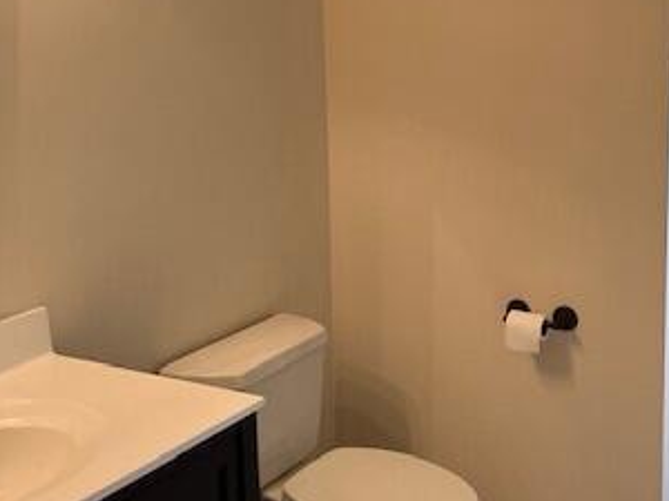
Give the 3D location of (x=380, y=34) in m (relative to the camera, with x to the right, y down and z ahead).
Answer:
(0.12, -0.58, 2.87)

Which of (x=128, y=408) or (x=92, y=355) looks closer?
(x=128, y=408)

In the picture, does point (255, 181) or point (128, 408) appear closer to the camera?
point (128, 408)

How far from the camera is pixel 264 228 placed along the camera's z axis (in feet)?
9.21

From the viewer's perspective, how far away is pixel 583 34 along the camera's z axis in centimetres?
257

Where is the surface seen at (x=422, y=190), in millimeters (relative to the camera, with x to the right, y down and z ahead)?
(241, -165, 2911)

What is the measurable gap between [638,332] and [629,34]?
75 cm

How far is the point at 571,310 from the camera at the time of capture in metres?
2.73

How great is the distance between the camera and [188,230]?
2.55 meters

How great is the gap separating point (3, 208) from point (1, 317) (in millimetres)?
211

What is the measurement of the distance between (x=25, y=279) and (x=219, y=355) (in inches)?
20.8

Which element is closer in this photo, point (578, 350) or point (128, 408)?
point (128, 408)

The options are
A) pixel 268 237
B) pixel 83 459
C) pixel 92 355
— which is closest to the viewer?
pixel 83 459

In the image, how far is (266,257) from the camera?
2830mm

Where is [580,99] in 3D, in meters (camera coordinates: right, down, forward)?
(0.61, -0.38, 2.60)

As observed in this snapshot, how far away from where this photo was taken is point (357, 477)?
2555mm

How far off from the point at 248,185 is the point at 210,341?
0.40m

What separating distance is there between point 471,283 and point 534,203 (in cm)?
30

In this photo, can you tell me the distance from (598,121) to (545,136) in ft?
0.49

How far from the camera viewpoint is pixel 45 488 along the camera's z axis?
1674mm

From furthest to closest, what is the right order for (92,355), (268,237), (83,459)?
(268,237) > (92,355) > (83,459)

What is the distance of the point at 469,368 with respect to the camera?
2952mm

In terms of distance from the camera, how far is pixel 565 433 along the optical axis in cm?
284
